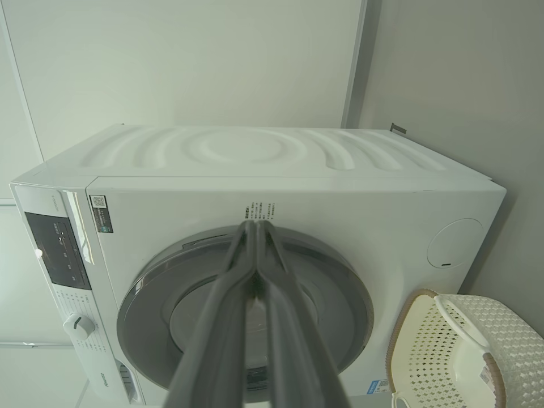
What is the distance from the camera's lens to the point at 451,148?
1.958 ft

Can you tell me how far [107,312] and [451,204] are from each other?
1.953 feet

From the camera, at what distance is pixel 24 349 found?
47.10 inches

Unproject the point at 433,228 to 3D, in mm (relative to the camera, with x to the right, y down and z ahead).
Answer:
(253, 38, 454)

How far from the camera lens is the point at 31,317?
3.750ft

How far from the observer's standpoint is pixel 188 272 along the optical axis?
0.403 meters

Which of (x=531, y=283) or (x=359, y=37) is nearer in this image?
(x=531, y=283)

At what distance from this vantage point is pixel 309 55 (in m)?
0.866

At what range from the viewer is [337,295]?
17.82 inches

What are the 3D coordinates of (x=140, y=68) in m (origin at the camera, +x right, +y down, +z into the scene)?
(-0.393, -0.404, 0.820)

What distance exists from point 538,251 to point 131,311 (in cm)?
61.6

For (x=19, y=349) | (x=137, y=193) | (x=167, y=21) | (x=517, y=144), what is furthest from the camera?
(x=19, y=349)

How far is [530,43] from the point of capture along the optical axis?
1.455ft

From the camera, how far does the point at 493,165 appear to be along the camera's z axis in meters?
0.502

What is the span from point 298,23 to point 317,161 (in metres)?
0.535

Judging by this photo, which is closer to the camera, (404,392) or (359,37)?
(404,392)

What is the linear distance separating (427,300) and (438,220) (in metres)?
0.137

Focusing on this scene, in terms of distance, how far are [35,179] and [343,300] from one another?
504 millimetres

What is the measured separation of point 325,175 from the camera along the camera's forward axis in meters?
0.456

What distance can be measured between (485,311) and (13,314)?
1.712m

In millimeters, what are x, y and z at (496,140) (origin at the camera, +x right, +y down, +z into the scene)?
(377, -107, 497)

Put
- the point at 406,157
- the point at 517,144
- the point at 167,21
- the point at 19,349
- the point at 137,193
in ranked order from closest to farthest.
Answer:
the point at 137,193 → the point at 517,144 → the point at 406,157 → the point at 167,21 → the point at 19,349

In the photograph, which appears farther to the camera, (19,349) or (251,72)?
(19,349)
